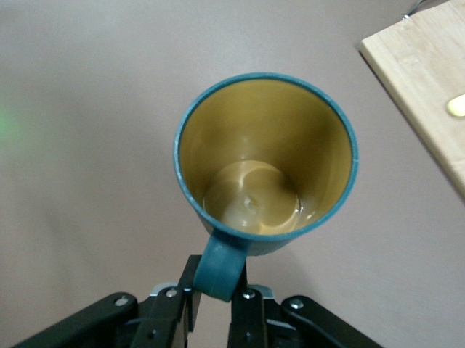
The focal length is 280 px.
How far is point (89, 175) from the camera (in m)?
0.386
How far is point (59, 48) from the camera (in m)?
0.448
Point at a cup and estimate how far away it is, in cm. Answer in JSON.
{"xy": [264, 156], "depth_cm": 17.7}
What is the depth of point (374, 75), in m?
0.350
